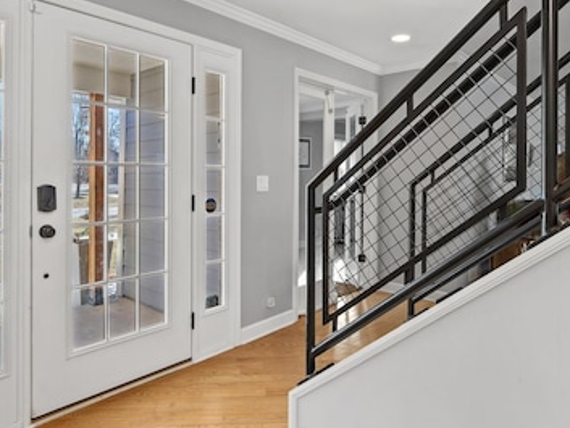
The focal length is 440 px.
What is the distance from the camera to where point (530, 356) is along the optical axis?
1.30m

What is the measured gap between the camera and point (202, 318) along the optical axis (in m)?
3.01

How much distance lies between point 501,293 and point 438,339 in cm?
28

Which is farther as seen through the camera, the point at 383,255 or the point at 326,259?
the point at 383,255

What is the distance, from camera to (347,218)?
4.55 meters

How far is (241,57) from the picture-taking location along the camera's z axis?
3.10 m

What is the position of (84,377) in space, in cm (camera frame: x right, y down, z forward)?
(-105, 84, 243)

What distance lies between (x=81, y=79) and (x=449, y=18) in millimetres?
2544

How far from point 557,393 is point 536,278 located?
12.5 inches

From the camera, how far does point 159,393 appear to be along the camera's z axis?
2.59m

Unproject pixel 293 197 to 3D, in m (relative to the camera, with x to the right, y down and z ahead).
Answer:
(0.07, -0.15, 3.70)

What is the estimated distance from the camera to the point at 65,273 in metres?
2.31

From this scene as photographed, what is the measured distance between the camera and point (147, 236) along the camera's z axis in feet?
8.76

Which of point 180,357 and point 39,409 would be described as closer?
point 39,409

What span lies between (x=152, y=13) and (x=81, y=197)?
117 cm

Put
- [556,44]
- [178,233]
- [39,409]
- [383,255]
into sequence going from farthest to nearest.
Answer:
[383,255] > [178,233] > [39,409] > [556,44]

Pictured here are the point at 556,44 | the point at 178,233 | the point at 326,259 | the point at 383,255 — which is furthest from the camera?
the point at 383,255

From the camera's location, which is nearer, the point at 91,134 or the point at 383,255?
the point at 91,134

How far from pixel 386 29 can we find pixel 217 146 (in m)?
1.67

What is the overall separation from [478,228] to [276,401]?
2608 millimetres

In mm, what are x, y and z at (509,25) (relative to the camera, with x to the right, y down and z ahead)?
(730, -616, 1351)

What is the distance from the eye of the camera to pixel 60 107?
220 cm

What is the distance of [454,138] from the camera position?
425cm
